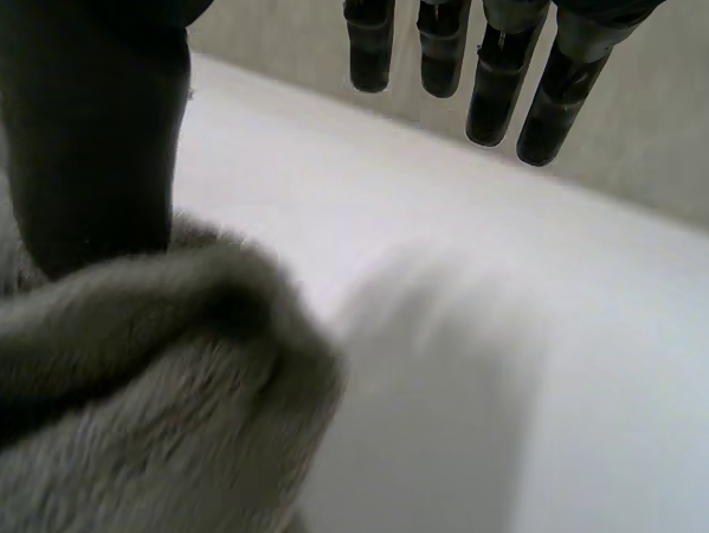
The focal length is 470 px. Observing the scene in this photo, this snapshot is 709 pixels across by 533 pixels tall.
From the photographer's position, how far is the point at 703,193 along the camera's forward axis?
478 mm

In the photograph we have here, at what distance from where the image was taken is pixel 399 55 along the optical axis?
23.01 inches

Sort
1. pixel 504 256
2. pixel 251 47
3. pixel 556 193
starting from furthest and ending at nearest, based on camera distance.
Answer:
pixel 251 47 > pixel 556 193 > pixel 504 256

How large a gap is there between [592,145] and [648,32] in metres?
0.116

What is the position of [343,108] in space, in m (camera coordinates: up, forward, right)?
(0.210, 0.617, -0.014)

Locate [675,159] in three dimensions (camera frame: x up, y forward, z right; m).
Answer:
(0.111, 0.480, 0.332)

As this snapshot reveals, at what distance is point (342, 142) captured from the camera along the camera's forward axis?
1.662ft

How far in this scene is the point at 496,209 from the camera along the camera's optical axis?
0.439 m

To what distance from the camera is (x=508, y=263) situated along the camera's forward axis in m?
0.367

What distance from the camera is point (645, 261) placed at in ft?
1.330

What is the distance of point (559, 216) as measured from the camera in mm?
452

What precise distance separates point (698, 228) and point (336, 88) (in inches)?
18.40

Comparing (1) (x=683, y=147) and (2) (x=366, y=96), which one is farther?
(2) (x=366, y=96)

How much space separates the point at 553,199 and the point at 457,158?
0.115 meters

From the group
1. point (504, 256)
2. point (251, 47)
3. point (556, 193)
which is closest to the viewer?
point (504, 256)

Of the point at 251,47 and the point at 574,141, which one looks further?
the point at 251,47

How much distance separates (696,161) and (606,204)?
3.57 inches

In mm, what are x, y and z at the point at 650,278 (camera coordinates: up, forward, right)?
(-10, 381, 242)

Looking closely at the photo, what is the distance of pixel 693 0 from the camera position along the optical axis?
16.85 inches

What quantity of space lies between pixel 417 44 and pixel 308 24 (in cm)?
16.5

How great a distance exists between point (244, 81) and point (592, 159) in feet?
1.485

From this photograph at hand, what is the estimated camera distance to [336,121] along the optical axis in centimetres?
56.2
